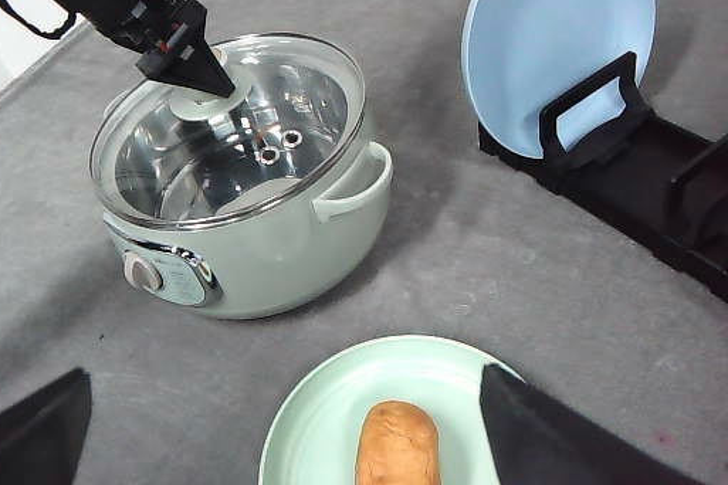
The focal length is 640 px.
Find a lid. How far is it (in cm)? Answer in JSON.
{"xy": [233, 129], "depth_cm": 60.5}
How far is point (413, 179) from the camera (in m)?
0.623
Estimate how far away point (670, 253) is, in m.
0.485
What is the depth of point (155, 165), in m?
0.575
